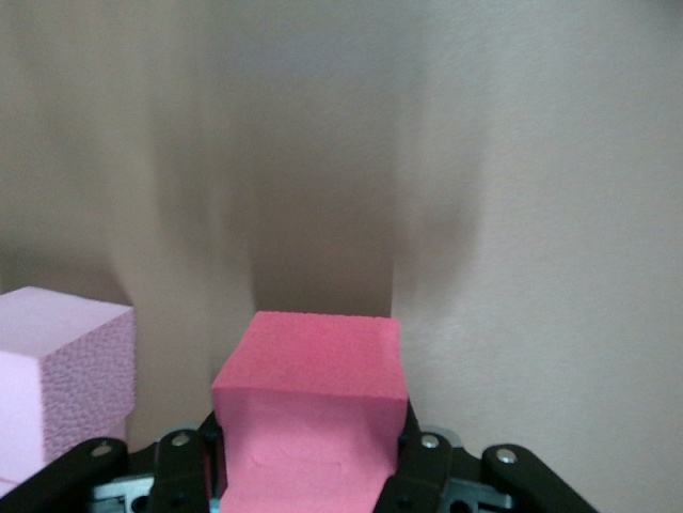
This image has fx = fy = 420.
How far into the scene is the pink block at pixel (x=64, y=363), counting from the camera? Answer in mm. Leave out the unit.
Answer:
169
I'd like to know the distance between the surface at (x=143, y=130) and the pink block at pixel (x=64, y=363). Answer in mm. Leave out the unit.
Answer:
107
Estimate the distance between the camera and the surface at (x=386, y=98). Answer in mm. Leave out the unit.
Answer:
173
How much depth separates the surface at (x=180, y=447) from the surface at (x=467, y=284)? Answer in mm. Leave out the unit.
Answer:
75
